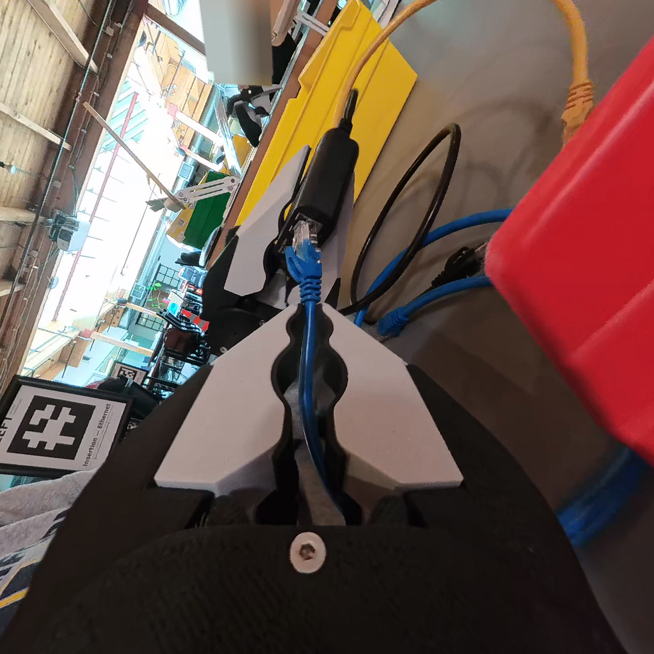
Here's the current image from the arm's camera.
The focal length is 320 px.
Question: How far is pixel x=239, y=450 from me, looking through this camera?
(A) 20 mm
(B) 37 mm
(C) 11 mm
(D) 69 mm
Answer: (D)

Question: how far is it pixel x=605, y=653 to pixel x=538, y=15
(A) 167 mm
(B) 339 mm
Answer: (B)

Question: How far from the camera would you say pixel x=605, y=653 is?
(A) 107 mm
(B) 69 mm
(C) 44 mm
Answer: (C)

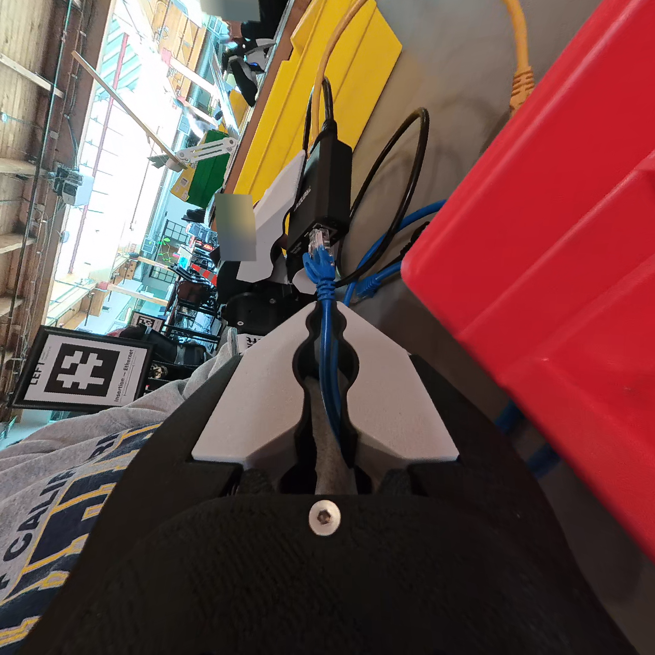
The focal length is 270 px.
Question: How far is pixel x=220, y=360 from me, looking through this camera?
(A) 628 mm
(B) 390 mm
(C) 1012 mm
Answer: (B)

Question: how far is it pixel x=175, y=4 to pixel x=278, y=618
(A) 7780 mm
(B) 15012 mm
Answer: (A)

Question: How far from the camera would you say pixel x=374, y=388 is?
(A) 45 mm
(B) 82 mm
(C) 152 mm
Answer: (B)

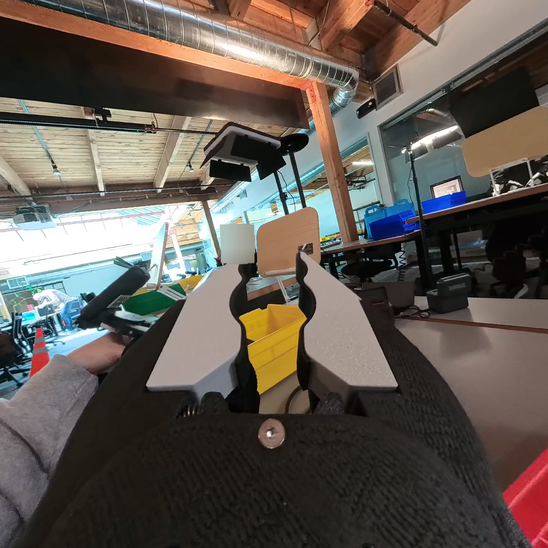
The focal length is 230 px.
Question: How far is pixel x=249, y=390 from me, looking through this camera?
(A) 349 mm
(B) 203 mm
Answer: (A)

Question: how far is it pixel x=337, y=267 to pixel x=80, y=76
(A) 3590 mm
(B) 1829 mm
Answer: (A)

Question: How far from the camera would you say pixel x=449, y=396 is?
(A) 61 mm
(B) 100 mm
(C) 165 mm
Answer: (A)

